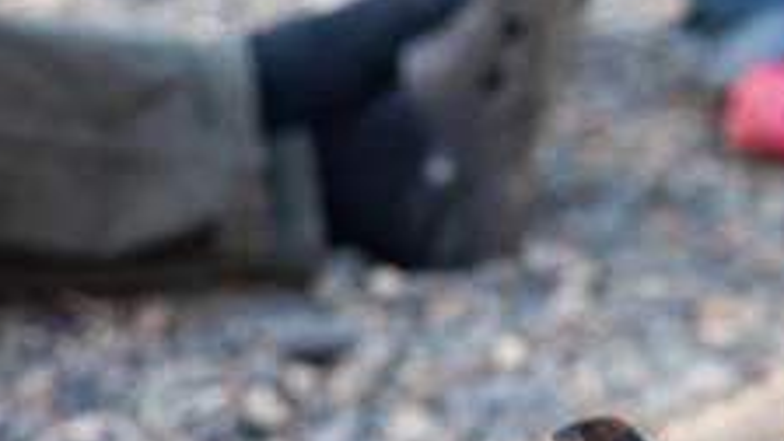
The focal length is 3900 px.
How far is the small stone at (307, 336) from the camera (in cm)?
189.0
